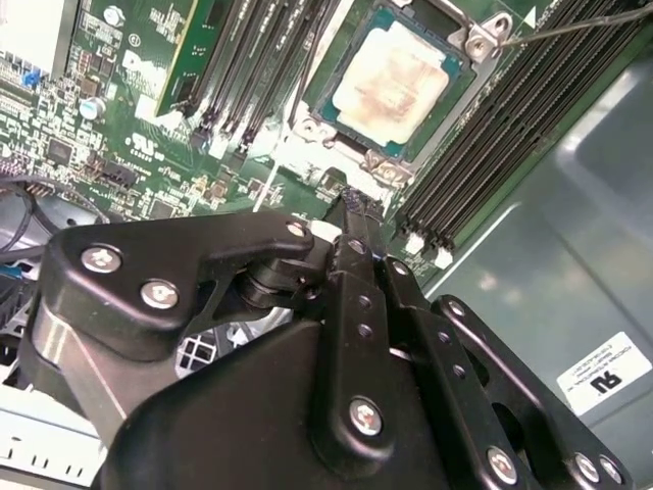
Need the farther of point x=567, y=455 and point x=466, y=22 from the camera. Point x=466, y=22.
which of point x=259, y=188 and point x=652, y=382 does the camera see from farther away Point x=259, y=188.
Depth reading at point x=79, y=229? 0.072 m.
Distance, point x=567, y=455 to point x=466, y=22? 0.166 m.
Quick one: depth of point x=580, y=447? 0.084 m.
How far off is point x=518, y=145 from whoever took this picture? 0.206 m.
